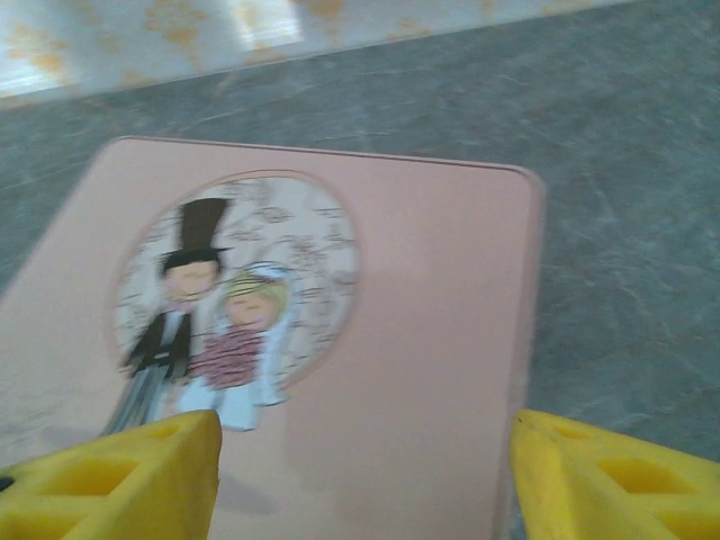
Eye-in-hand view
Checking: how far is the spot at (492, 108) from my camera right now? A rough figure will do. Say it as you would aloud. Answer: thirty-three centimetres
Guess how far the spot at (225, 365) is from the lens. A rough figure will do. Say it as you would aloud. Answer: seventeen centimetres
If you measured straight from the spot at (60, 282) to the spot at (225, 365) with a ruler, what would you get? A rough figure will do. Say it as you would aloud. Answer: ten centimetres
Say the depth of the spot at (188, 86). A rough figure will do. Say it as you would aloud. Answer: forty-one centimetres
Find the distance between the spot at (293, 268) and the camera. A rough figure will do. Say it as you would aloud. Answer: nineteen centimetres
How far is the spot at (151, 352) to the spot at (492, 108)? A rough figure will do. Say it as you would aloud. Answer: twenty-eight centimetres
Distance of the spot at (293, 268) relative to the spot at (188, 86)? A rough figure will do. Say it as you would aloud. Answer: thirty-one centimetres
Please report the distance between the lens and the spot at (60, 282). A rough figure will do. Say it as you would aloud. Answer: twenty-one centimetres
